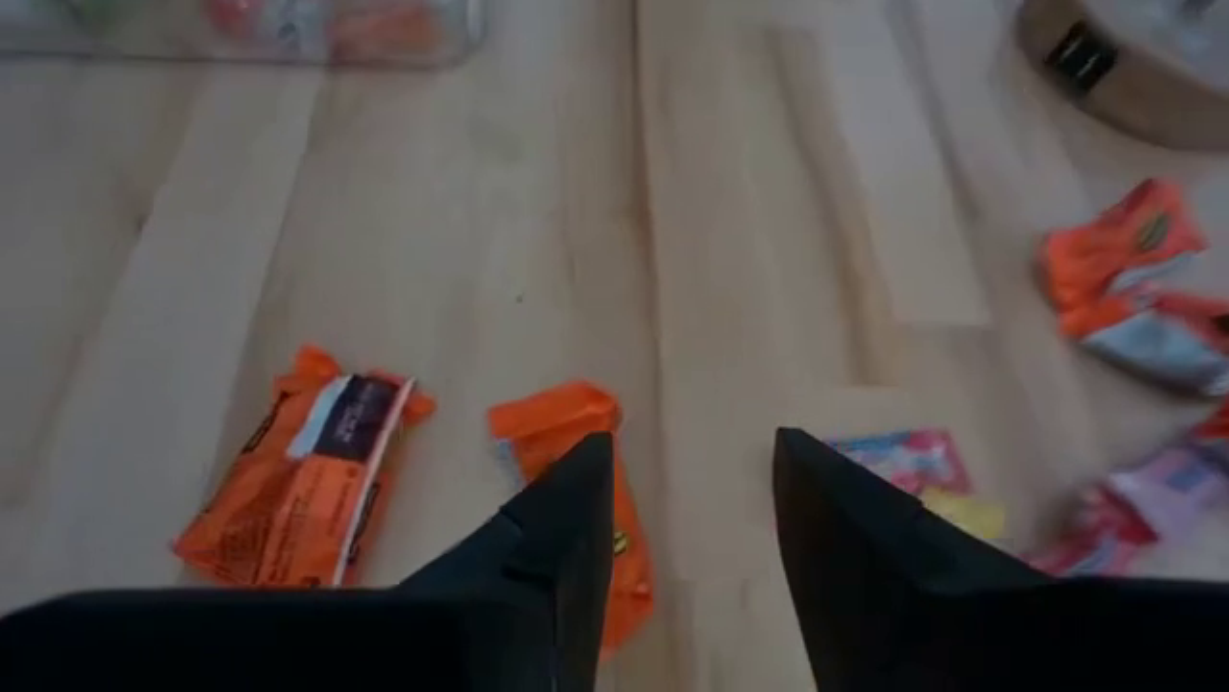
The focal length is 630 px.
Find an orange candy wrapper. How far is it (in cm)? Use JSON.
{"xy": [279, 535], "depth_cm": 16.1}
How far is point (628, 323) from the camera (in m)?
0.224
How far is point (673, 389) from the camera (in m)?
0.214
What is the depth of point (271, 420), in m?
0.183
